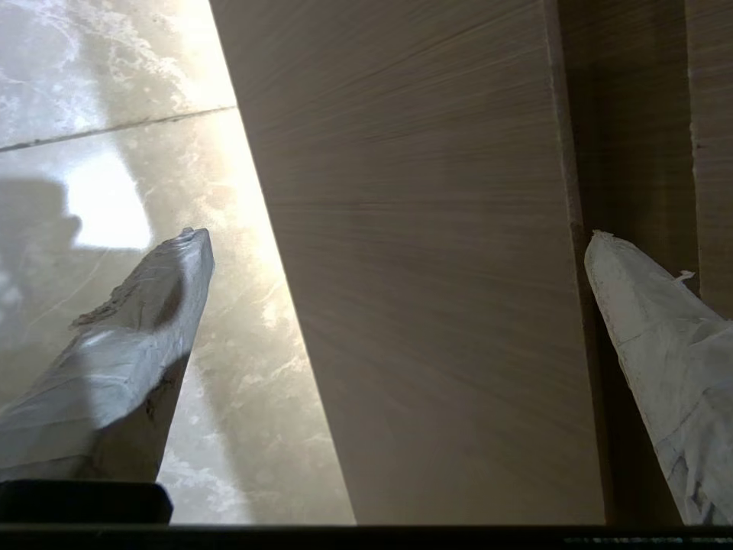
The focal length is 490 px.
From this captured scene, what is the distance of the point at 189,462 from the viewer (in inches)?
22.48

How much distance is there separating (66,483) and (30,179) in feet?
1.735

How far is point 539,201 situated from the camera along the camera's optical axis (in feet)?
0.452

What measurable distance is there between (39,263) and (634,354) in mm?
554

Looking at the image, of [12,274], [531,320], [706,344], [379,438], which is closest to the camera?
[706,344]

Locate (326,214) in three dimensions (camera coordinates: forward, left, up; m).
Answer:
(0.263, 0.022, 0.033)

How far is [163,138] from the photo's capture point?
0.550 meters

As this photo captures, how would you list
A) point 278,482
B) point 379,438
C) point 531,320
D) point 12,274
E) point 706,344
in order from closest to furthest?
point 706,344 < point 531,320 < point 379,438 < point 12,274 < point 278,482

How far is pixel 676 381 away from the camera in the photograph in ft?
0.275

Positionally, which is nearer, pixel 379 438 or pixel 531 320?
pixel 531 320

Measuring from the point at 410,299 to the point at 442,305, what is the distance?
22mm

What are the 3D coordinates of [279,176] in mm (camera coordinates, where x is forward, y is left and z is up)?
(310, 55, 62)

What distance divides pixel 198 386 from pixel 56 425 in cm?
54.4

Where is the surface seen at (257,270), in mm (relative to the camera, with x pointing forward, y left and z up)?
(616, 137, 6)

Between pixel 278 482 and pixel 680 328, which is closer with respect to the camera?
pixel 680 328

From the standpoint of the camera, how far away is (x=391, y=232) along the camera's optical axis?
0.689ft

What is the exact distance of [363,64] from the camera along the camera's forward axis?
190mm

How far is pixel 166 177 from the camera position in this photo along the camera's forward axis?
557 mm

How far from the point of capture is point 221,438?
1.956ft

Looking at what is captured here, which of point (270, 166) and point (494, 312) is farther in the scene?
point (270, 166)

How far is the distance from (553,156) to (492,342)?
7.0 cm

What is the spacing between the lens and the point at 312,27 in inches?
8.47

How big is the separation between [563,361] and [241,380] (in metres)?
0.515
